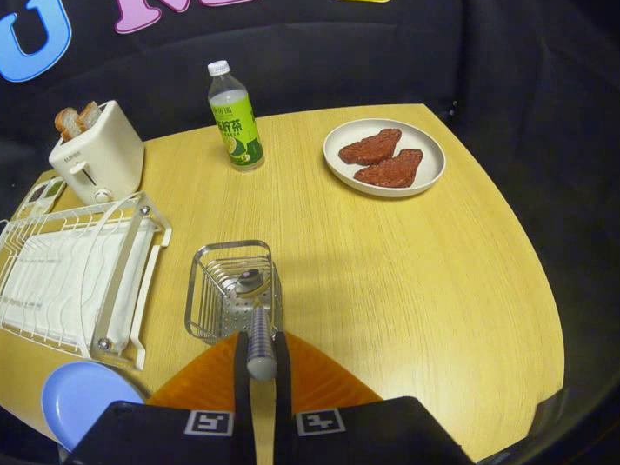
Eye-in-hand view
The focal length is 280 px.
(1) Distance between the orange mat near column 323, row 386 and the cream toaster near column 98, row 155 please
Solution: about 481 mm
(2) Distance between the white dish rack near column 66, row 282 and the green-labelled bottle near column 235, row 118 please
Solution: about 404 mm
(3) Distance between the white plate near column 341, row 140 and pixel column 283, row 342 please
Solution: about 428 mm
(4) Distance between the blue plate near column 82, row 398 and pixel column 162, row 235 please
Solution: about 309 mm
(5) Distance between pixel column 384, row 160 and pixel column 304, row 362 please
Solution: about 399 mm
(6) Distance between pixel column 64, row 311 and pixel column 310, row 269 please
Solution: about 375 mm
